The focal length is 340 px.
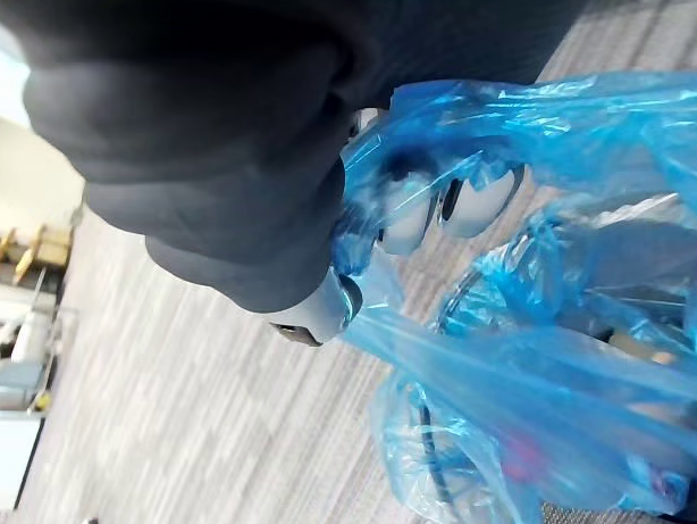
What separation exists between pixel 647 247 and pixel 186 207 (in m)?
0.32

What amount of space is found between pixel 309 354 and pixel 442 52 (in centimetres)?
77.0

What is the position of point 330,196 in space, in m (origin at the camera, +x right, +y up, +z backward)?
(-0.004, 0.014, -0.072)

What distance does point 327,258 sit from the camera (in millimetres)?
90

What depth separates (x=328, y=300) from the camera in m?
0.10

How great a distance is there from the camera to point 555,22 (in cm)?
7.5

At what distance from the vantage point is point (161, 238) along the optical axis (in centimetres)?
7.2

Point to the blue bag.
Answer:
(556, 422)

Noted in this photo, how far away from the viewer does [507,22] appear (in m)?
0.07

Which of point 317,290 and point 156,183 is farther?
point 317,290

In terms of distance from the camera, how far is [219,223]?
6.4 centimetres

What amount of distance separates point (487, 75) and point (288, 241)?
0.06 m

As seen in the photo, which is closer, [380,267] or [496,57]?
[496,57]

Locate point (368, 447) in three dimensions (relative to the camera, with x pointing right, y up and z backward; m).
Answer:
(0.035, -0.326, -0.591)

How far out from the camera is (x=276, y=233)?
0.07 m

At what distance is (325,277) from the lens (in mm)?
94

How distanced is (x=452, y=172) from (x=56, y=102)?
8.7 centimetres

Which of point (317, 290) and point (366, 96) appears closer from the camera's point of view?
point (366, 96)
